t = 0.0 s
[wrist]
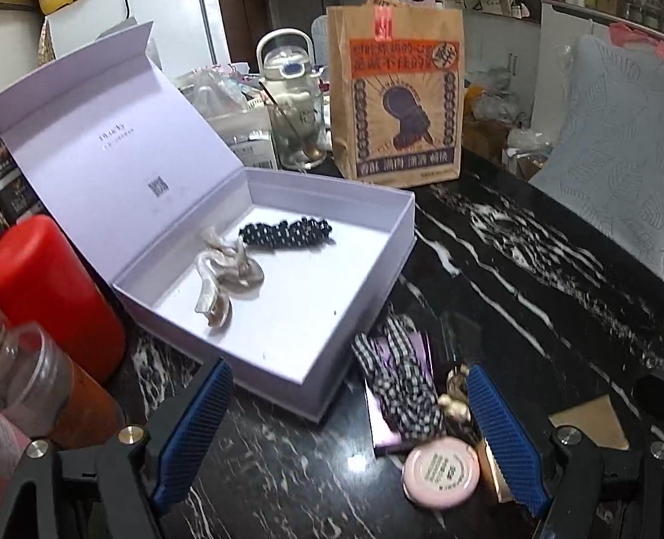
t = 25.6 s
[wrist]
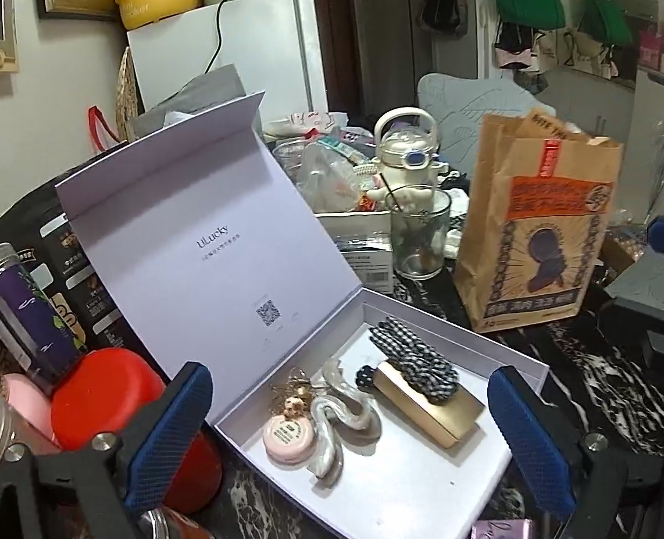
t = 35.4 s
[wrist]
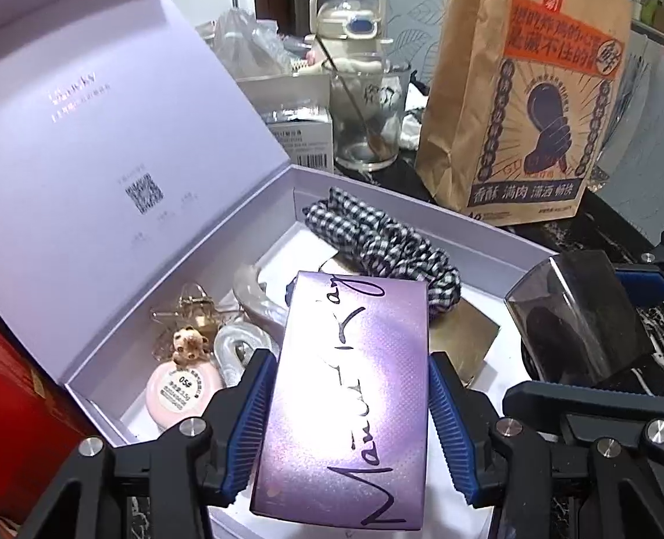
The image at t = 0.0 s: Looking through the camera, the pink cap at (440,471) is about 0.188 m away.
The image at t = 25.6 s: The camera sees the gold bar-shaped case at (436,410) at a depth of 0.283 m.
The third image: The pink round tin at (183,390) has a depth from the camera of 0.177 m.
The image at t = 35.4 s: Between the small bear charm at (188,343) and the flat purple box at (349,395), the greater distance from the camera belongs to the small bear charm.
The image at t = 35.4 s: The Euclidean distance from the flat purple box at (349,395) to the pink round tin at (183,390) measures 0.117 m.
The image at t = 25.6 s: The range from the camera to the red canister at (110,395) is 0.201 m.
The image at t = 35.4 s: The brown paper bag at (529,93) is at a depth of 0.206 m.
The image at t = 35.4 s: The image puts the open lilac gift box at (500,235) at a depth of 0.211 m.
